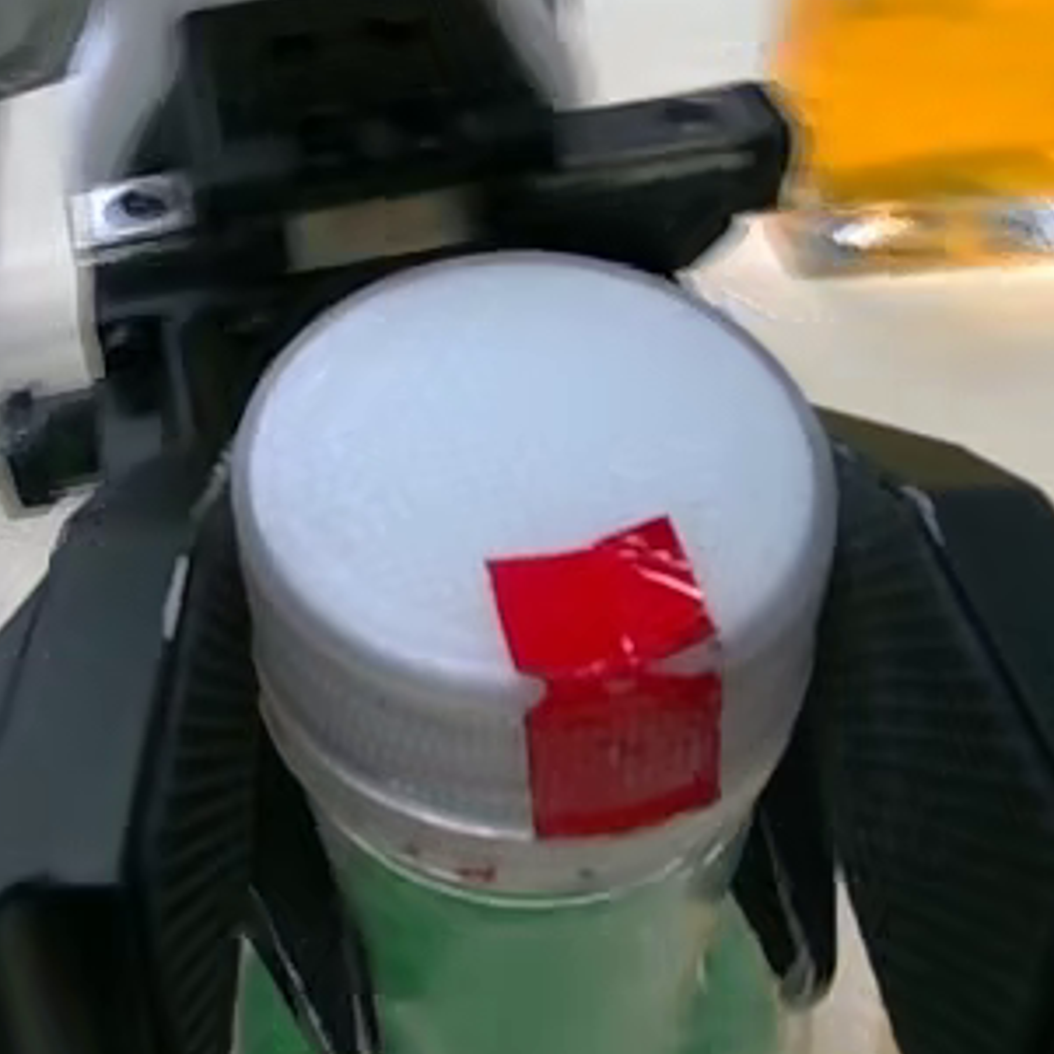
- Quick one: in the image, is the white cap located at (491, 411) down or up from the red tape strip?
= up
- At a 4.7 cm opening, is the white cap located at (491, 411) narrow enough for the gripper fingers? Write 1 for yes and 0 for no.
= 1
